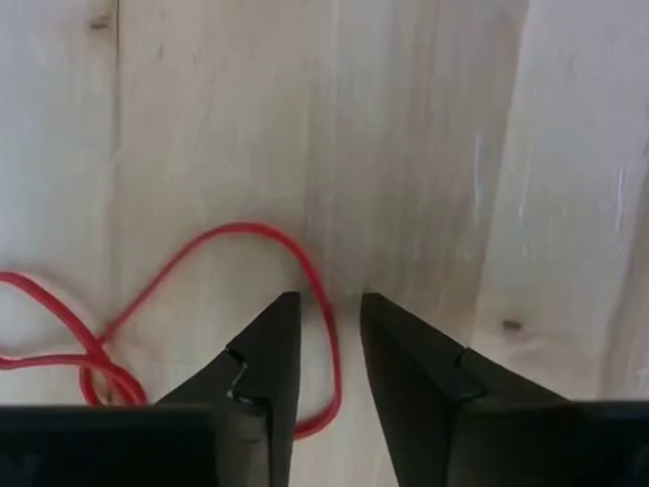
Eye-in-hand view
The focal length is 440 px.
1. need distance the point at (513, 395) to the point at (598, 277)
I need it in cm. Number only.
5.3
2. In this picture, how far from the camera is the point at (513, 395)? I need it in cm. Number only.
6.3
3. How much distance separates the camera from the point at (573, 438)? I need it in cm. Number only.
4.2
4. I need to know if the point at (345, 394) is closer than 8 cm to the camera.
no
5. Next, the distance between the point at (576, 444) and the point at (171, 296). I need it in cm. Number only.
8.8
